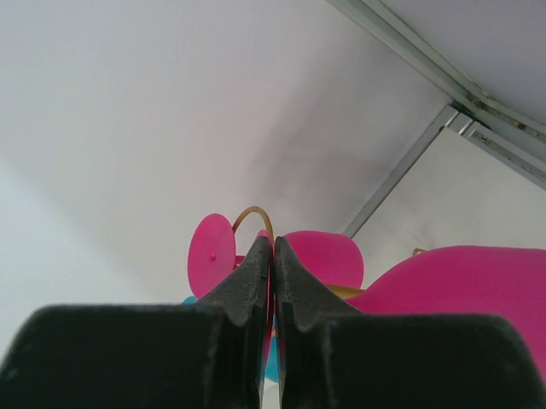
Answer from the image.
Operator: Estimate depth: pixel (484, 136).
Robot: 46.7 centimeters
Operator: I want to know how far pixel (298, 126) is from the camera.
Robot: 47.3 centimeters
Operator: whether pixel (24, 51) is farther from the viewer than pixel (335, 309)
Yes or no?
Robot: yes
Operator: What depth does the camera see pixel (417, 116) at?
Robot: 53.0 centimeters
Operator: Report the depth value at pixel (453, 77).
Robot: 47.3 centimeters
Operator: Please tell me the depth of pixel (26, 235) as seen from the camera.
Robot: 43.2 centimeters
